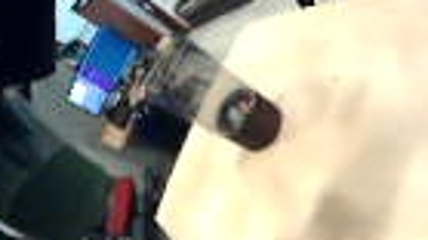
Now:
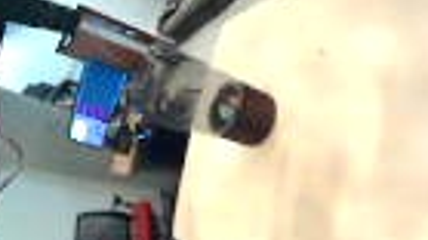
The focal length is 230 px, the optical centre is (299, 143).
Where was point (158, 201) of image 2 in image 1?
[141, 179]
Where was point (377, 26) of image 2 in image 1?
[390, 66]
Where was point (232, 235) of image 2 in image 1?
[216, 231]
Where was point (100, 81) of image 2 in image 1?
[108, 49]
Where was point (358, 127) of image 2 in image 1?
[354, 157]
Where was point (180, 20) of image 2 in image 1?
[199, 5]
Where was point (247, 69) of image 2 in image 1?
[260, 77]
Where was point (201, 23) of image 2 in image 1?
[220, 12]
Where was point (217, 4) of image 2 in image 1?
out of view
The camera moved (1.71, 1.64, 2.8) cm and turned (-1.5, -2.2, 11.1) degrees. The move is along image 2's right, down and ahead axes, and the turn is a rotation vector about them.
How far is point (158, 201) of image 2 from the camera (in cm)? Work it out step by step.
Match in image 1: (141, 179)
Lens distortion: too large to triangulate
Estimated depth ≈ 229.2 cm
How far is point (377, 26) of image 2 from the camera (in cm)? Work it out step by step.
Match in image 1: (390, 66)
Lens distortion: too large to triangulate
Estimated depth ≈ 34.9 cm
